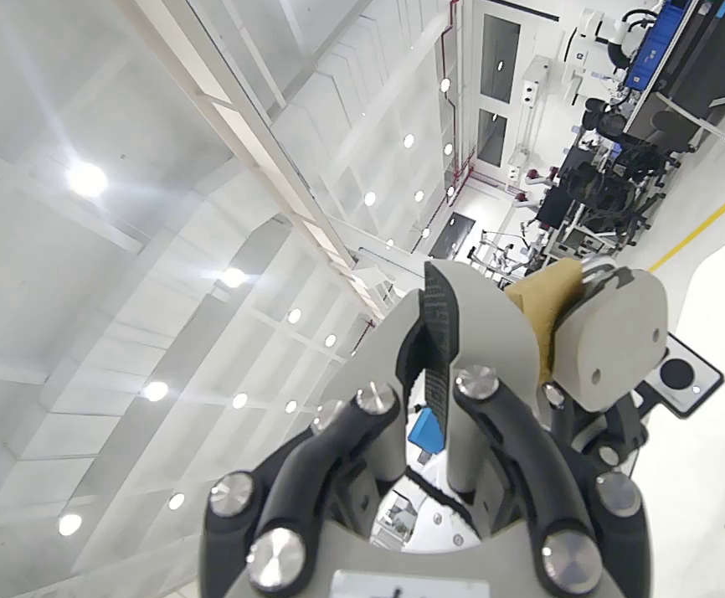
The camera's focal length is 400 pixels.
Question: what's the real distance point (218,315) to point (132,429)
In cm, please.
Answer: 149.7

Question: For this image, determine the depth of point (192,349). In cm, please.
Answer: 462.1

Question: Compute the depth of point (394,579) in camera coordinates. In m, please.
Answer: 0.066

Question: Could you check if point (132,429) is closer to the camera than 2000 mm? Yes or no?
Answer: no

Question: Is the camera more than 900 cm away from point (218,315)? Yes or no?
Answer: no

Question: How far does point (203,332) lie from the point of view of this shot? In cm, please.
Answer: 468.1

